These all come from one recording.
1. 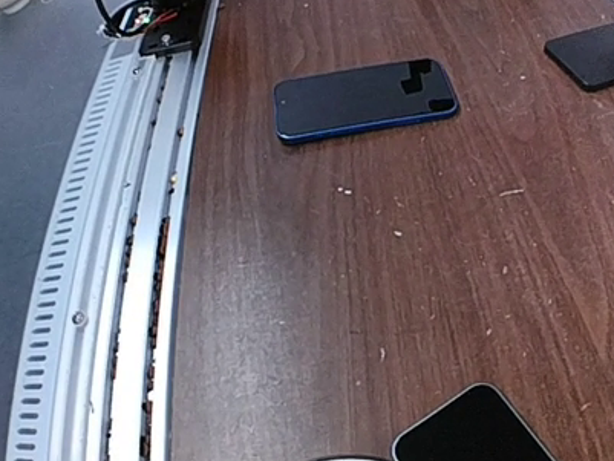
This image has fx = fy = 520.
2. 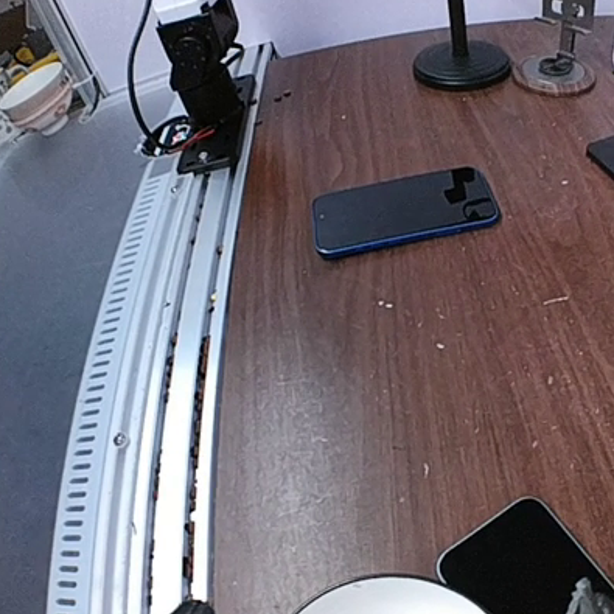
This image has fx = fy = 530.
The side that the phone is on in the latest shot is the right.
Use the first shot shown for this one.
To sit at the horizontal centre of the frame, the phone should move left.
